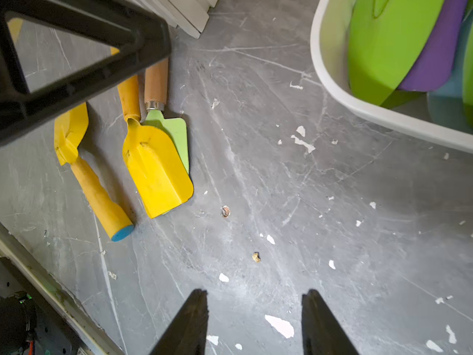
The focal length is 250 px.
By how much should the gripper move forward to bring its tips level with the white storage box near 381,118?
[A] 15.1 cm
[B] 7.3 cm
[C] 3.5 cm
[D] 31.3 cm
[B]
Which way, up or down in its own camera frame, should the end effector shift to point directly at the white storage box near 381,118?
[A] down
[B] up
[B]
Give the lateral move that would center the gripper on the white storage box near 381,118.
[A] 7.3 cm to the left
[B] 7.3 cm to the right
[B]
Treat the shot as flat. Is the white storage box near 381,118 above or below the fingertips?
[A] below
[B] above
[B]
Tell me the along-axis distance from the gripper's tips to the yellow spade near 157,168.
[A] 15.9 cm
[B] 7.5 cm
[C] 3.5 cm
[A]
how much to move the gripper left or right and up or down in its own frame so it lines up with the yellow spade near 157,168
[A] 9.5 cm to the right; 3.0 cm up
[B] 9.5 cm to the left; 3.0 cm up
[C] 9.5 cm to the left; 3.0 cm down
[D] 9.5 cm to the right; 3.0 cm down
[C]
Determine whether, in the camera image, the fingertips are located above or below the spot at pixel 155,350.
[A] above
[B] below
[A]
